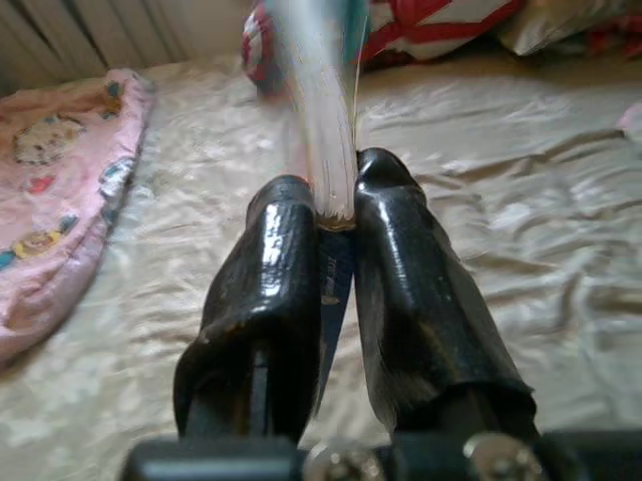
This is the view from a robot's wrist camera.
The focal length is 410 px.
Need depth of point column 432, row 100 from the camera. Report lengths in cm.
86.2
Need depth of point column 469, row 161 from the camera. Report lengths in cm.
70.1
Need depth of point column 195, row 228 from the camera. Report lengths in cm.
68.5
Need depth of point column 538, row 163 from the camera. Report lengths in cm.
67.1
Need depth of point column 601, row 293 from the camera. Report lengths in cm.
47.4
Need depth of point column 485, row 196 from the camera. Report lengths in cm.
63.9
